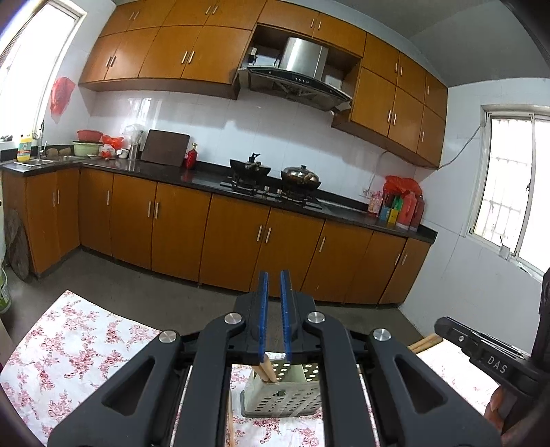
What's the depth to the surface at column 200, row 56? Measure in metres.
It's about 1.140 metres away.

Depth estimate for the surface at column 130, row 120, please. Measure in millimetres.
It's 1522 millimetres away.

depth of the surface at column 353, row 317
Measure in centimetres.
It's about 156.9 centimetres away.

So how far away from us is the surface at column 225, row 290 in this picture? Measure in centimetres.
Looks like 154.5 centimetres.

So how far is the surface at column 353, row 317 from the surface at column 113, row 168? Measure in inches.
approx 86.1 inches

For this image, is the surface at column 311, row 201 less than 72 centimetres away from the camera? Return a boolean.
False

